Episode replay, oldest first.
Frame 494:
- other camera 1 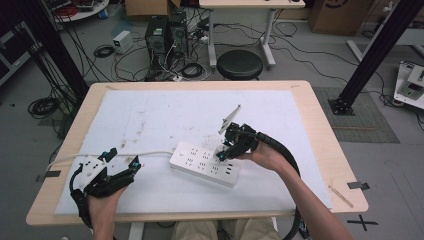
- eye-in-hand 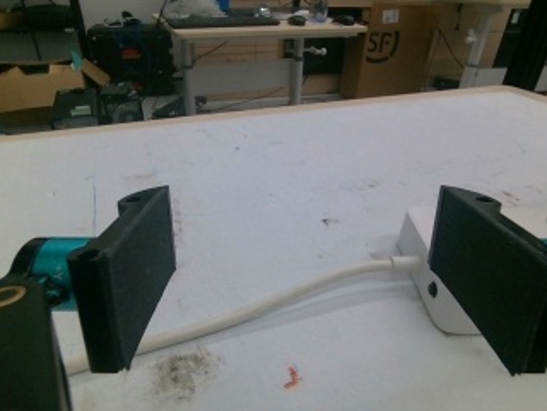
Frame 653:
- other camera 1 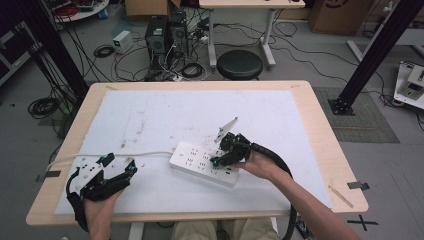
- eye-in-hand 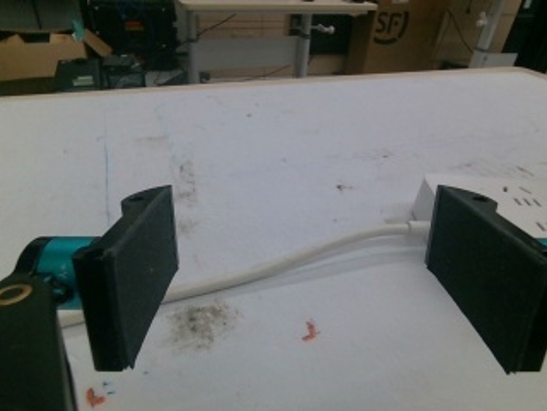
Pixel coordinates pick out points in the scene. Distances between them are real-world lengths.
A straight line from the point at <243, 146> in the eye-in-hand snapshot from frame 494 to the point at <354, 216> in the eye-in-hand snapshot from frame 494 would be 16.5 cm long.
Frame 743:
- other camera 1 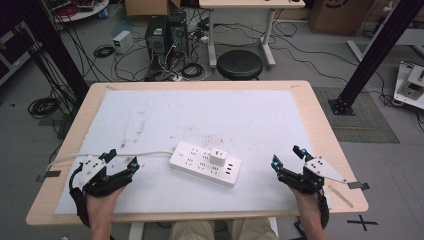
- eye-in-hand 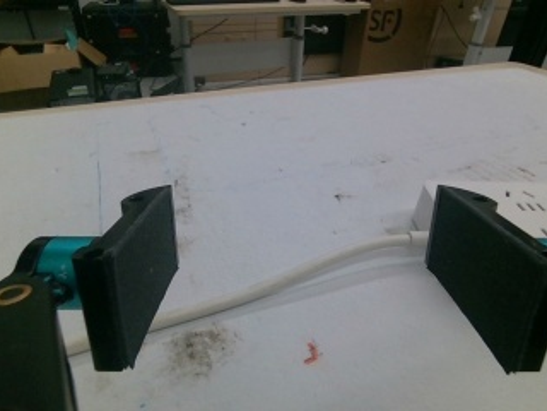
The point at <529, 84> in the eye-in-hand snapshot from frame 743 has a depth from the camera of 53.9 cm.
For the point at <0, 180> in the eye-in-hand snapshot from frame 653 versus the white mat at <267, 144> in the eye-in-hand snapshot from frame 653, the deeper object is the white mat at <267, 144> in the eye-in-hand snapshot from frame 653.
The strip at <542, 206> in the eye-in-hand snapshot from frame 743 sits 23.3 cm from the camera.
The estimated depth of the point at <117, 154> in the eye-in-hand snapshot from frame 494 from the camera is 38.4 cm.
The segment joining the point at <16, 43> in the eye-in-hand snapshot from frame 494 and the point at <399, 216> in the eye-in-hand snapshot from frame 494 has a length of 314.4 cm.
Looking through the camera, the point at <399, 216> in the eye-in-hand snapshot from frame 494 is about 30.4 cm away.
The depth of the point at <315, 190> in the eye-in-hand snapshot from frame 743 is 29.4 cm.
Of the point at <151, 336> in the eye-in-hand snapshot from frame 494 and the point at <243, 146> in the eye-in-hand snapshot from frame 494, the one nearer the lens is the point at <151, 336> in the eye-in-hand snapshot from frame 494.
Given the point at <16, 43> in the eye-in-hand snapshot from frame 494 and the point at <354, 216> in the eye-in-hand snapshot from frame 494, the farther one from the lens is the point at <16, 43> in the eye-in-hand snapshot from frame 494.
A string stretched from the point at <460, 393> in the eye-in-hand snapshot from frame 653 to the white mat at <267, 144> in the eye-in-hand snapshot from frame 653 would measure 24.7 cm.
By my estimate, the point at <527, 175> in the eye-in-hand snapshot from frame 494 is 37.2 cm from the camera.
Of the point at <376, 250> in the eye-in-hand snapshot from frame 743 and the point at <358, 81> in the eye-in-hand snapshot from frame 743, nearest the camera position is the point at <376, 250> in the eye-in-hand snapshot from frame 743.
